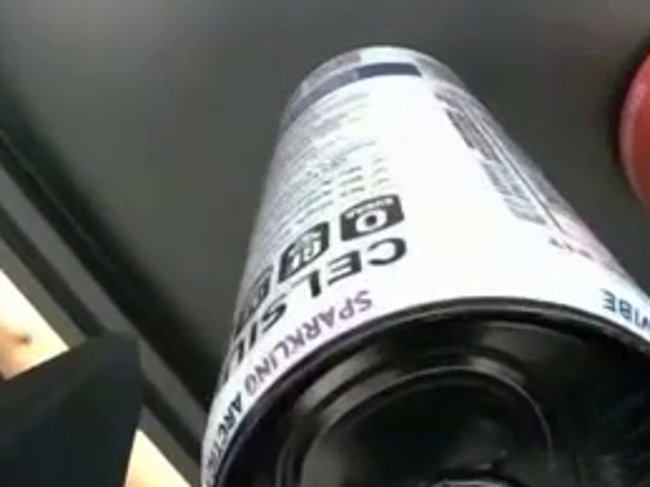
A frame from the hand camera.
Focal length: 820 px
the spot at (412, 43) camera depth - 21.4cm
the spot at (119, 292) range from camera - 23.7cm
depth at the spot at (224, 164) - 22.9cm
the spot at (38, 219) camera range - 21.8cm
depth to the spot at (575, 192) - 23.0cm
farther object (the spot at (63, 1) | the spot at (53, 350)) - The spot at (53, 350)
